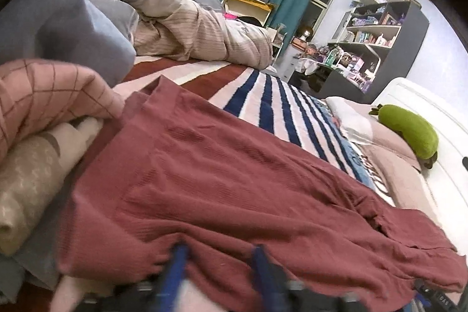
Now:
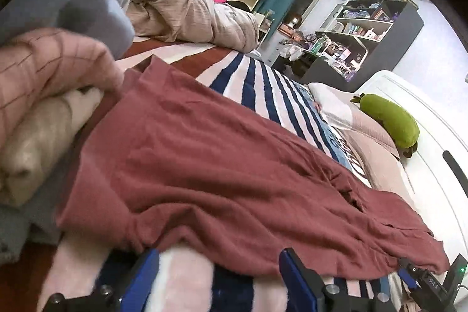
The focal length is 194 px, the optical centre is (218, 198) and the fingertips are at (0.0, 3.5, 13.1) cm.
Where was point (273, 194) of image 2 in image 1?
[294, 232]
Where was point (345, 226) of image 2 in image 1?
[370, 257]
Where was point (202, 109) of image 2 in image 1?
[214, 134]
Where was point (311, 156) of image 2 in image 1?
[334, 180]
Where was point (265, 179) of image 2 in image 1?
[285, 215]
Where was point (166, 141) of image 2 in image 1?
[173, 173]
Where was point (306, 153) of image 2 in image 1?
[329, 178]
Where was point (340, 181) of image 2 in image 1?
[364, 205]
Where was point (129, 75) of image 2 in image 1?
[134, 100]
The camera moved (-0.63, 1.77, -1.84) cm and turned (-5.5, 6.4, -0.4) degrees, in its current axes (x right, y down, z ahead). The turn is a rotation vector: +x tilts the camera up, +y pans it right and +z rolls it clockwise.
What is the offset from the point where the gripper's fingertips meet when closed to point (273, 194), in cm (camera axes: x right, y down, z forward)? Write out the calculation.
In image 1: (294, 232)
Lens distortion: too large to triangulate
Estimated depth ≈ 17.9 cm
Right of the camera ≈ 5.3 cm
Down from the camera ≈ -0.4 cm
Offset = (right, down, depth) - fingertips = (5.3, -0.4, 17.9) - (0.0, 3.5, 13.1) = (5.3, -3.9, 4.8) cm
Between the fingers? no
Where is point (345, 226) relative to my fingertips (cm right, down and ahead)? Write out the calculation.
In image 1: (370, 257)
Lens distortion: too large to triangulate
Estimated depth ≈ 22.9 cm
Right of the camera ≈ 18.0 cm
Down from the camera ≈ 3.9 cm
Offset = (right, down, depth) - fingertips = (18.0, 3.9, 22.9) - (0.0, 3.5, 13.1) = (18.0, 0.4, 9.8) cm
Between the fingers? no
